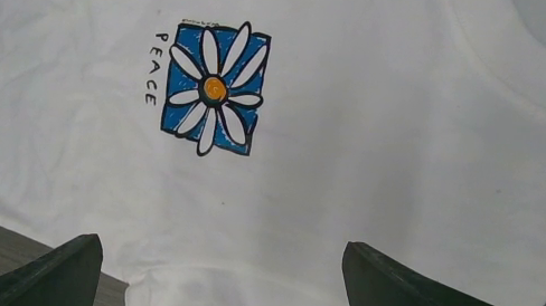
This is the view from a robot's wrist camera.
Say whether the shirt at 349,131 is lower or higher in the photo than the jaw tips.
higher

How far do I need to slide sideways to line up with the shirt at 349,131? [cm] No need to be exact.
right: 7 centimetres

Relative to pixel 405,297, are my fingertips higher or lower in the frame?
higher

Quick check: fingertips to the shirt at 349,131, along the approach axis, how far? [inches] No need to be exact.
about 4 inches

